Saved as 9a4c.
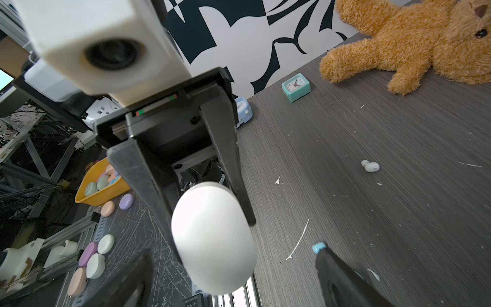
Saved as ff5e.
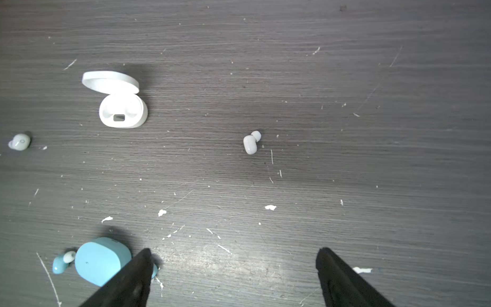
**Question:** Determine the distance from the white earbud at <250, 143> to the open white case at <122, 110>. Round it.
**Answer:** 6in

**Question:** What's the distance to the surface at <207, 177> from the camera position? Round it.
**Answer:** 9in

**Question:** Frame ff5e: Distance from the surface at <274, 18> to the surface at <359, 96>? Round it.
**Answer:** 6in

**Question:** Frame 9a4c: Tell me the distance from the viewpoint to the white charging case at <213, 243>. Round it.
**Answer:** 4in

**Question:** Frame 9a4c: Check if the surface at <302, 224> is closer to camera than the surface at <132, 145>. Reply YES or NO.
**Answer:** NO

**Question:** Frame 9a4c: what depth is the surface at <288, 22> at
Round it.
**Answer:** 22in

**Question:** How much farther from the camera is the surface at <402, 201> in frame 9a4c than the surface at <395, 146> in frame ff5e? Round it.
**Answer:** 3in

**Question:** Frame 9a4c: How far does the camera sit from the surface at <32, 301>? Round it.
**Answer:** 20in

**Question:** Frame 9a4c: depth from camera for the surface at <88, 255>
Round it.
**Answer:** 19in

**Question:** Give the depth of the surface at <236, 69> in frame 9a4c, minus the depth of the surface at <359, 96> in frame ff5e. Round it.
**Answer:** 15in

